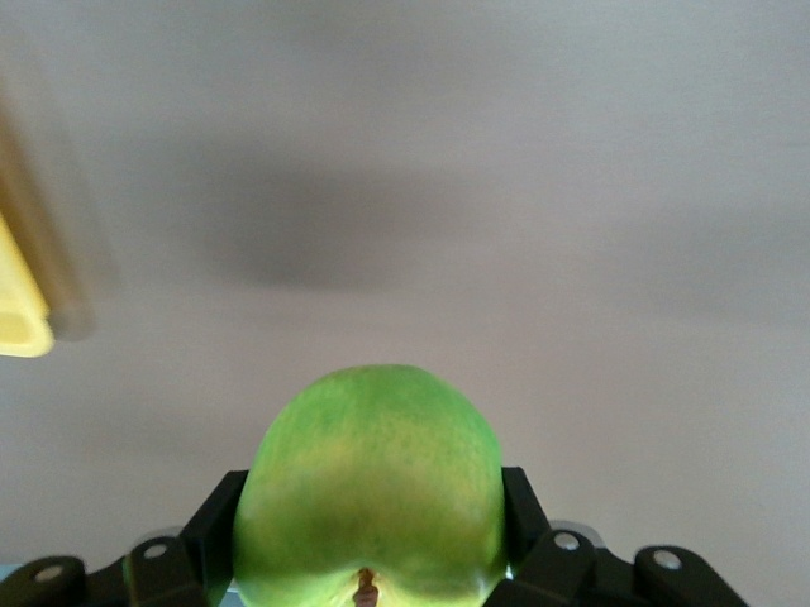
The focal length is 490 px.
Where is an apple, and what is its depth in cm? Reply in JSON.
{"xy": [370, 506], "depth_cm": 11.4}
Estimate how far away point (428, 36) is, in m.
0.273
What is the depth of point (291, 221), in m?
0.353
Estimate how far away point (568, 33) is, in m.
0.265
